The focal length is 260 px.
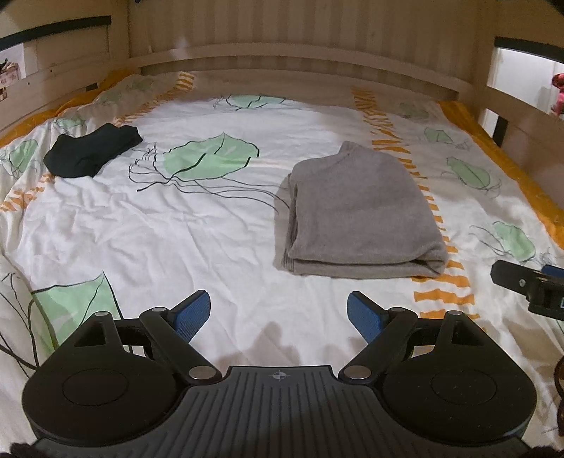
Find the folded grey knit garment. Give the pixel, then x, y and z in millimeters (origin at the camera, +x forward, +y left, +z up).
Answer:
[359,211], at (325, -98, 34)

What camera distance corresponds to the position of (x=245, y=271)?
0.980 ft

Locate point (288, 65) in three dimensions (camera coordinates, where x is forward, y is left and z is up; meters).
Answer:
(1.045, -0.029, 0.806)

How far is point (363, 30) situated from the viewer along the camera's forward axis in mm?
882

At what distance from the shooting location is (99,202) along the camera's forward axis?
0.402m

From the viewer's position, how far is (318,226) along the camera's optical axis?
0.310m

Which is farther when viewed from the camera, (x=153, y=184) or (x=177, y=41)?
(x=177, y=41)

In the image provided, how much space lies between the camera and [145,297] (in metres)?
0.258

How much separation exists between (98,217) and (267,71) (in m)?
1.040

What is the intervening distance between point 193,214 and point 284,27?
3.616 ft

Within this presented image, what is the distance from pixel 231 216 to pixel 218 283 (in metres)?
0.127

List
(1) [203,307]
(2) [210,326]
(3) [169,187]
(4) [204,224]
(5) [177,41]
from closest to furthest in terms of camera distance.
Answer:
(1) [203,307], (2) [210,326], (4) [204,224], (3) [169,187], (5) [177,41]

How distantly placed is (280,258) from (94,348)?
25.7cm

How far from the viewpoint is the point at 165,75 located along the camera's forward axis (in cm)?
106.5

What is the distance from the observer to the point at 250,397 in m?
0.053

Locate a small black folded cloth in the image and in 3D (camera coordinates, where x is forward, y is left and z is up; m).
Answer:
(93, 150), at (0.503, 0.464, 0.217)

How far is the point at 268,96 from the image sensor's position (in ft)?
2.966

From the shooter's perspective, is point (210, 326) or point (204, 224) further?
point (204, 224)

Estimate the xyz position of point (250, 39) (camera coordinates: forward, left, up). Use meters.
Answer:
(0.987, 0.153, 0.946)
